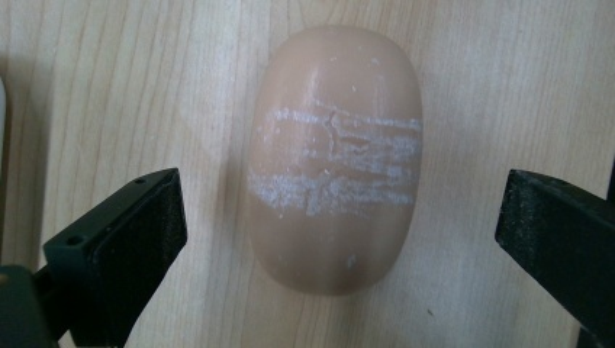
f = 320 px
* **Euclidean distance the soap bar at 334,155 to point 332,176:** 0.6 centimetres
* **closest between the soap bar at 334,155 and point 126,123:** the soap bar at 334,155
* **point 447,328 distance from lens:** 12.7 centimetres
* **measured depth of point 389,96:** 9.7 centimetres
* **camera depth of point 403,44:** 12.0 centimetres
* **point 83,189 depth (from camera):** 12.0 centimetres
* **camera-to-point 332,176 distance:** 9.5 centimetres
